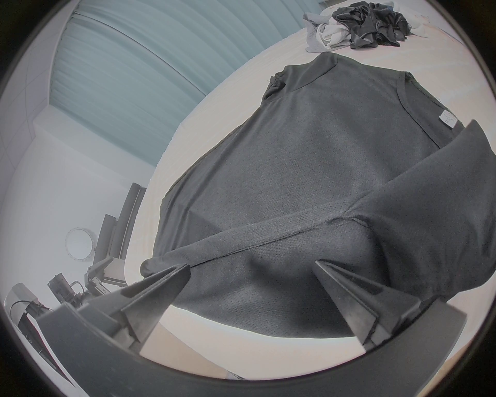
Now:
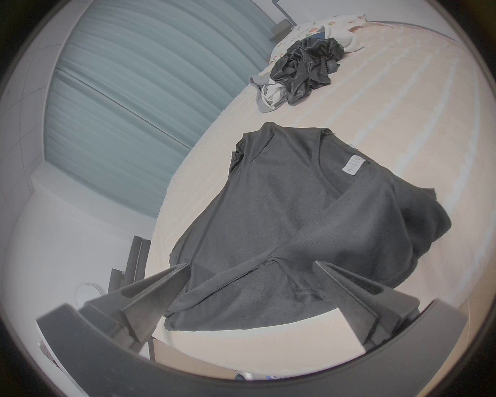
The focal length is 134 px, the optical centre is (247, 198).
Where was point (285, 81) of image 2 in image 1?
[350, 25]
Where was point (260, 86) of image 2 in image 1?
[316, 24]
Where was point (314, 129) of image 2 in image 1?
[394, 71]
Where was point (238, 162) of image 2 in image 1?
[278, 90]
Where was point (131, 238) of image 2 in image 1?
[129, 185]
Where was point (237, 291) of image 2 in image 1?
[259, 265]
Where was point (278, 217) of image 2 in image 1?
[356, 151]
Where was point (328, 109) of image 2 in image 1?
[403, 64]
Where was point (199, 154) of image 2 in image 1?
[216, 96]
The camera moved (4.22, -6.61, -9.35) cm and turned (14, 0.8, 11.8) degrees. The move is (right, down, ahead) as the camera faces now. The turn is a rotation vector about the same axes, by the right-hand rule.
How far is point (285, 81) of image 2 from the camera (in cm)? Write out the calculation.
Match in image 1: (350, 25)
Lens distortion: too large to triangulate
Depth by eye ≈ 28.8 cm
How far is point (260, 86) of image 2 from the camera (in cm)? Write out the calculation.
Match in image 1: (316, 24)
Lens distortion: too large to triangulate
Depth by eye ≈ 36.6 cm
